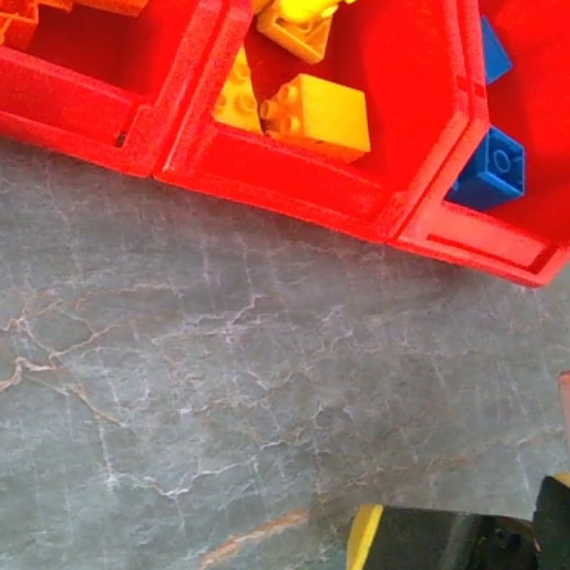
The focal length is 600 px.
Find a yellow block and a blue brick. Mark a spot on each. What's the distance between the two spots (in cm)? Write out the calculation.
Yellow block: pixel (316, 114), depth ~ 27.0 cm
Blue brick: pixel (489, 183), depth ~ 31.6 cm
Gap across the image ~ 10.1 cm
Depth gap = 31.6 - 27.0 = 4.6 cm
Distance = sqrt(gap across the image**2 + depth gap**2) = sqrt(10.1**2 + 4.6**2) = 11.1 cm
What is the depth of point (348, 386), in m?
0.290
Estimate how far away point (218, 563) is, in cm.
23.6
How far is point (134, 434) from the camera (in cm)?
23.0
